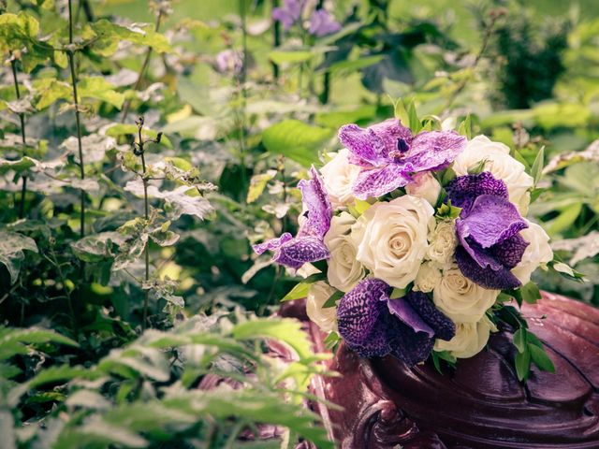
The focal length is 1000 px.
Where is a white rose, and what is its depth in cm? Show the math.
Location: (395, 238)
Edge pixels: (384, 280), (408, 195)
Size in pixels = sqrt((408 - 384)^2 + (280 - 195)^2) = 88 px
Actual size ≈ 7.0 cm
Depth = focal length * actual size / size in pixels = 1000 * 7.0 / 88 = 79.5 cm
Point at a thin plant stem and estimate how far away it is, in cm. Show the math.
Location: (21, 136)
Edge pixels: (12, 57), (23, 214)
Size in pixels = sqrt((23 - 12)^2 + (214 - 57)^2) = 157 px
Actual size ≈ 16.7 cm
Depth = focal length * actual size / size in pixels = 1000 * 16.7 / 157 = 106.4 cm
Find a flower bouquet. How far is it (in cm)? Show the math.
Location: (419, 245)
Edge pixels: (304, 206), (537, 290)
Size in pixels = sqrt((537 - 304)^2 + (290 - 206)^2) = 248 px
Actual size ≈ 20.0 cm
Depth = focal length * actual size / size in pixels = 1000 * 20.0 / 248 = 80.6 cm
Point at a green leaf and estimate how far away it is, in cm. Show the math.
Location: (276, 332)
Edge pixels: (236, 325), (311, 343)
Size in pixels = sqrt((311 - 236)^2 + (343 - 325)^2) = 77 px
Actual size ≈ 5.4 cm
Depth = focal length * actual size / size in pixels = 1000 * 5.4 / 77 = 70.1 cm
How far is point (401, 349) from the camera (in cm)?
80.3
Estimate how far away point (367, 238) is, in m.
0.796
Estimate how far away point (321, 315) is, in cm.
86.0
